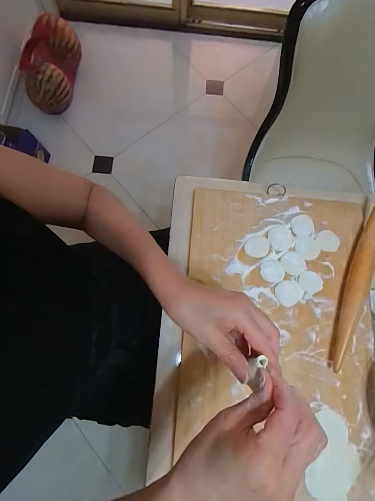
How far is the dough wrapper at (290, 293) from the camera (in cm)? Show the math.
Endpoints: (274, 293), (303, 293)
True size: about 4.8 cm
Size in the image = 303 - 274 = 29 px
Focal length: about 250 px
Depth = focal length * true size / size in the image = 250 * 4.8 / 29 = 41.4 cm
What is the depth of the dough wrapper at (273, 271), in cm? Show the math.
Endpoints: (259, 271), (284, 271)
True size: about 4.3 cm
Size in the image = 284 - 259 = 25 px
Depth = focal length * true size / size in the image = 250 * 4.3 / 25 = 43.0 cm
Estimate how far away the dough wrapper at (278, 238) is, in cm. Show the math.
Endpoints: (280, 225), (280, 251)
True size: about 4.6 cm
Size in the image = 251 - 225 = 26 px
Depth = focal length * true size / size in the image = 250 * 4.6 / 26 = 44.2 cm
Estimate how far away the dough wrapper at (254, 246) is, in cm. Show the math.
Endpoints: (243, 247), (269, 247)
True size: about 4.6 cm
Size in the image = 269 - 243 = 26 px
Depth = focal length * true size / size in the image = 250 * 4.6 / 26 = 44.2 cm
